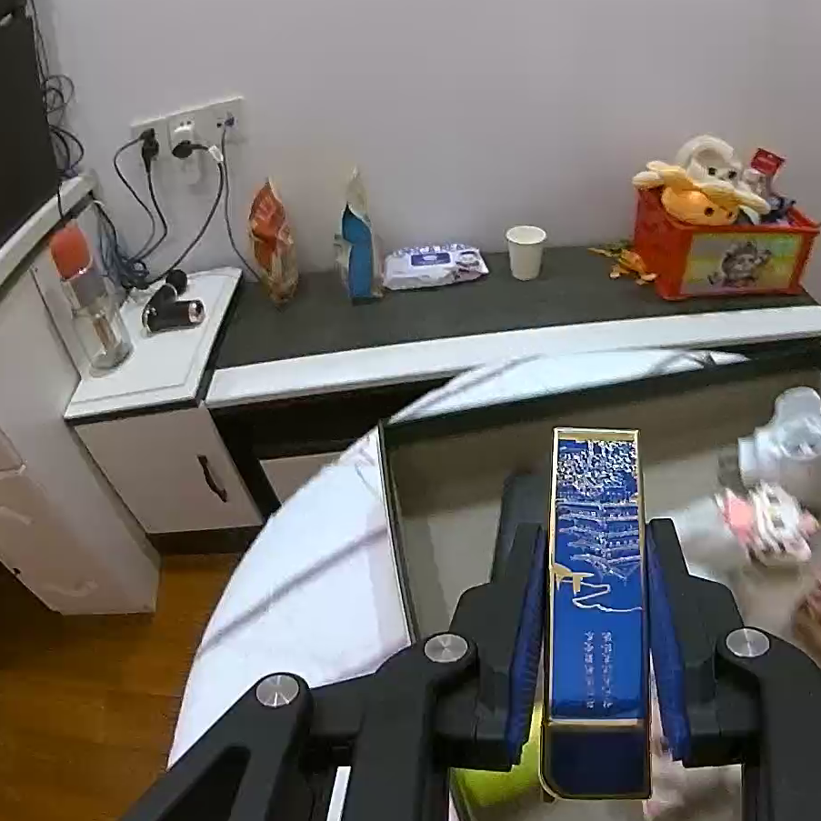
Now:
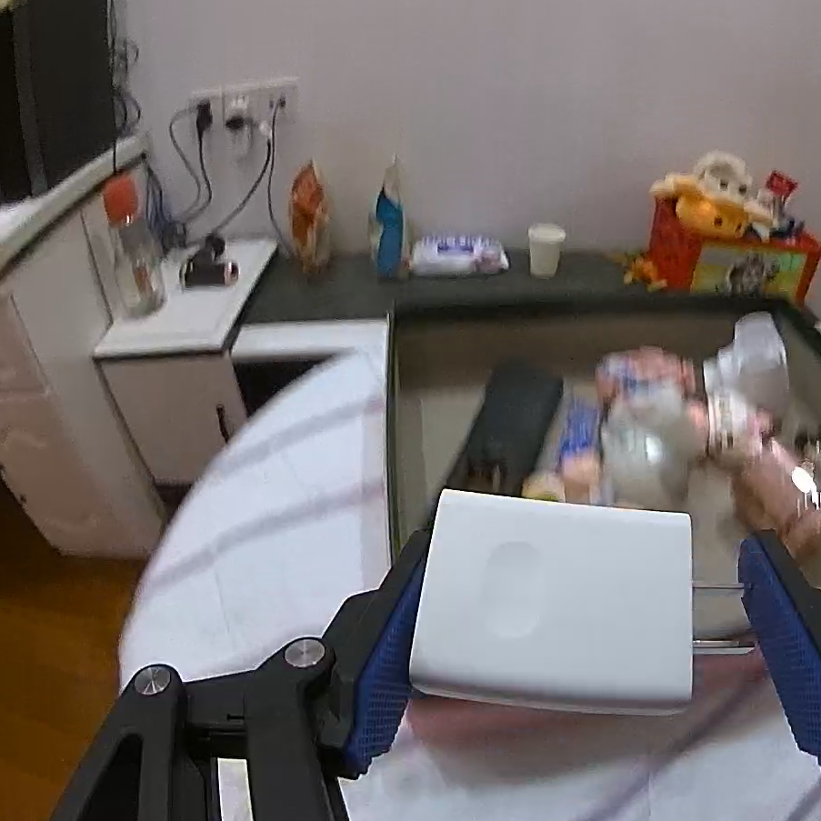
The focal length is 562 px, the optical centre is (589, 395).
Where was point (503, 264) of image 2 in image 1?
[482, 270]
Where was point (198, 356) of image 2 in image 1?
[173, 408]
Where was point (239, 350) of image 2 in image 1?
[214, 397]
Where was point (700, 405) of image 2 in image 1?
[740, 502]
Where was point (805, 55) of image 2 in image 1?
[785, 24]
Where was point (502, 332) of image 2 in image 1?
[513, 436]
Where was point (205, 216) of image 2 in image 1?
[163, 250]
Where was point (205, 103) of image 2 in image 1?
[148, 131]
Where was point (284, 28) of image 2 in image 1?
[224, 42]
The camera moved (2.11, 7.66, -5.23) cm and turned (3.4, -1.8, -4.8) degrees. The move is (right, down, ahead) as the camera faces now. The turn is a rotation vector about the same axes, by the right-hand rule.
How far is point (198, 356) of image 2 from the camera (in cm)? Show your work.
Same point in image 1: (173, 408)
Lens distortion: too large to triangulate
Depth ≈ 79.1 cm
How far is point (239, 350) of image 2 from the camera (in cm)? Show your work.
Same point in image 1: (214, 397)
Lens distortion: too large to triangulate
Depth ≈ 83.3 cm
